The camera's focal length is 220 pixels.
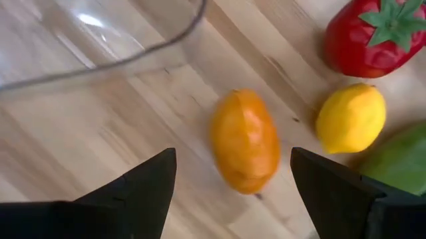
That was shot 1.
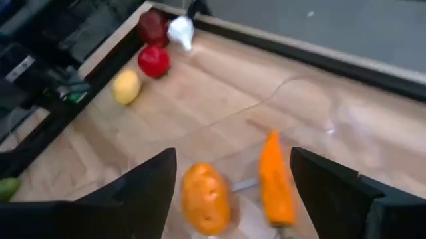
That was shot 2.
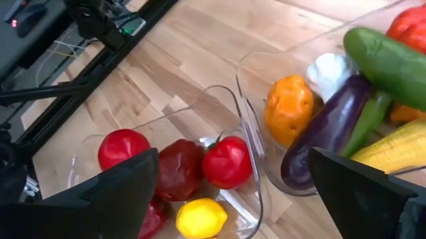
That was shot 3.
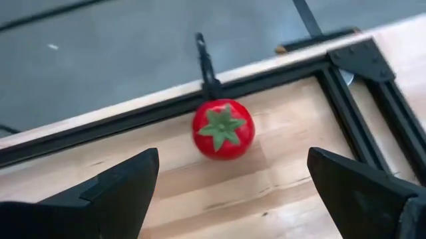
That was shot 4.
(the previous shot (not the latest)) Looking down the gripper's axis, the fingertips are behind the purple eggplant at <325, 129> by 0.103 m.
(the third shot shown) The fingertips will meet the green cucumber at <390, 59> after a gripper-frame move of 0.150 m to the right, 0.039 m up and 0.111 m forward.
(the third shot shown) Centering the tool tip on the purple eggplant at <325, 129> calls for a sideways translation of 0.098 m to the right.
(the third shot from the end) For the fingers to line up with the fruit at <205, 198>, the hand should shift 0.025 m to the left.
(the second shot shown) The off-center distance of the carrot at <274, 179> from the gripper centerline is 0.061 m to the right.
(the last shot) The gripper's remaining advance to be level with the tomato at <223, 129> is 0.109 m.
